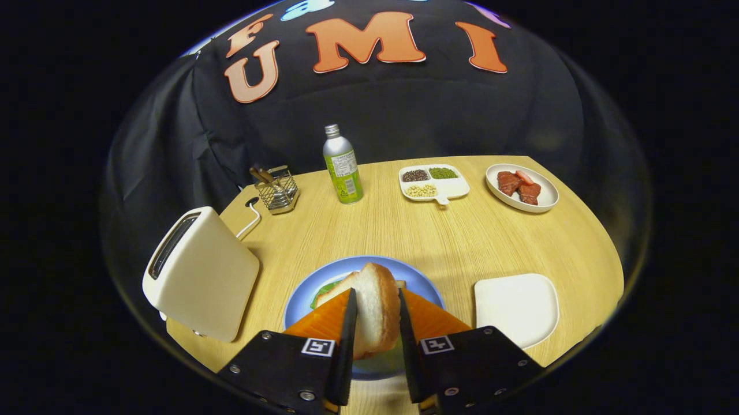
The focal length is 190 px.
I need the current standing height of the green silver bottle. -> Approximately 192 mm.
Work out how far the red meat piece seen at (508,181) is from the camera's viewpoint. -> Approximately 377 mm.
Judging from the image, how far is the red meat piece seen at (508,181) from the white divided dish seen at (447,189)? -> Approximately 170 mm.
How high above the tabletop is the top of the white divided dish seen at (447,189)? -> Approximately 20 mm.
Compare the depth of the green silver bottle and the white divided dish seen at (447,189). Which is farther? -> The white divided dish.
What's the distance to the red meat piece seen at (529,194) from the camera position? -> Approximately 335 mm.
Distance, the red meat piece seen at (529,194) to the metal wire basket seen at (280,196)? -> Approximately 612 mm.
